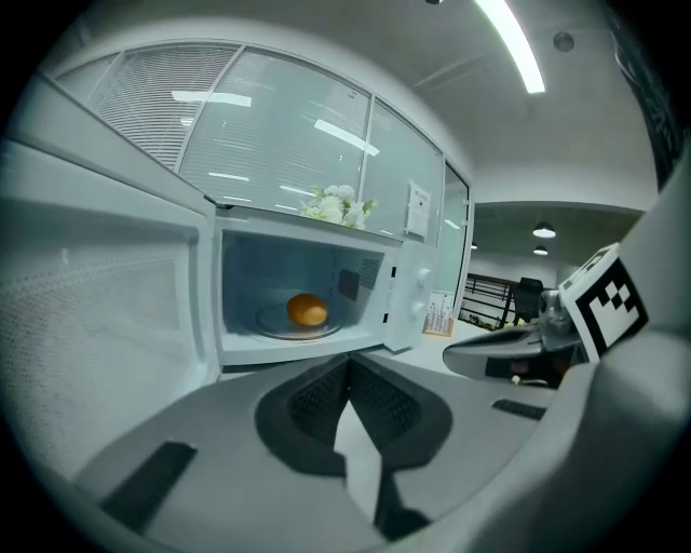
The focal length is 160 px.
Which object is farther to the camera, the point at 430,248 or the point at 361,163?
the point at 361,163

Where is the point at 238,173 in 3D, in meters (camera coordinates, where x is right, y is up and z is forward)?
(-0.557, 0.528, 0.664)

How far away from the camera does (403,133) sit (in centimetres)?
115.8

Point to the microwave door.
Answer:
[98,313]

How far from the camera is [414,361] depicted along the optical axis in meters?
0.32

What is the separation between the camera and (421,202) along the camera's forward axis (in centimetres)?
138.9

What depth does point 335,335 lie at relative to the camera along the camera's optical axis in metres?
0.32

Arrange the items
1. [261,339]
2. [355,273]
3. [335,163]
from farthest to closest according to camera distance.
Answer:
[335,163] > [355,273] > [261,339]

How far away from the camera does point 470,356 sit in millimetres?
111

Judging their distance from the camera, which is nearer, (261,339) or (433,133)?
(261,339)

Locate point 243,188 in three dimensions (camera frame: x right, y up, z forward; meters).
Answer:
(-0.529, 0.450, 0.696)

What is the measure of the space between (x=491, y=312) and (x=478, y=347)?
398.9cm

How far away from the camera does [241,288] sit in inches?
16.69

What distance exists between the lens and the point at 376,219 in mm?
1151

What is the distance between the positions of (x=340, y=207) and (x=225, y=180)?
2.456ft

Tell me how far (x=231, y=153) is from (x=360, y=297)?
0.96 m

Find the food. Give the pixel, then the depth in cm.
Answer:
[308, 311], 30.5 cm

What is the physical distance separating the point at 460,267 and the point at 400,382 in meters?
2.69

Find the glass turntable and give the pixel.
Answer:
(269,324)

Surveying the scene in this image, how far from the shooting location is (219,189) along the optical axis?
0.64 metres
